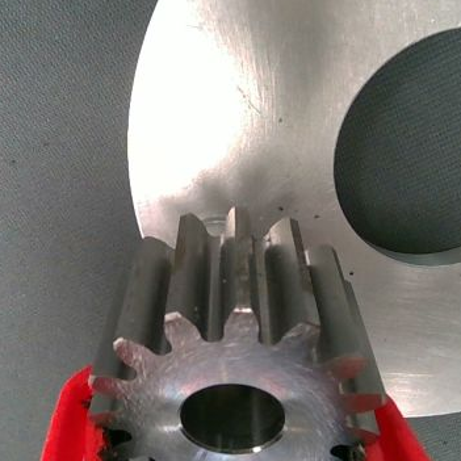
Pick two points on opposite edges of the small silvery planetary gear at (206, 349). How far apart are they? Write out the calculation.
Physical span ≈ 3.9 cm
Endpoints: (110, 330), (381, 385)
Apparent span = √((381 - 110)² + (385 - 330)²) = 277 px
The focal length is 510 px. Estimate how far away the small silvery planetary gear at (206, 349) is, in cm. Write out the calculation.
Depth = focal length · physical span / apparent span = 510 · 3.9 / 277 = 7.2 cm
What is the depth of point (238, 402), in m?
0.078
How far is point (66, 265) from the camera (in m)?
0.122
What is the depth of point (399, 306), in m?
0.119
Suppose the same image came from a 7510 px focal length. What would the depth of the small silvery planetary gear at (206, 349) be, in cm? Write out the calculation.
Depth = focal length · physical span / apparent span = 7510 · 3.9 / 277 = 105.7 cm
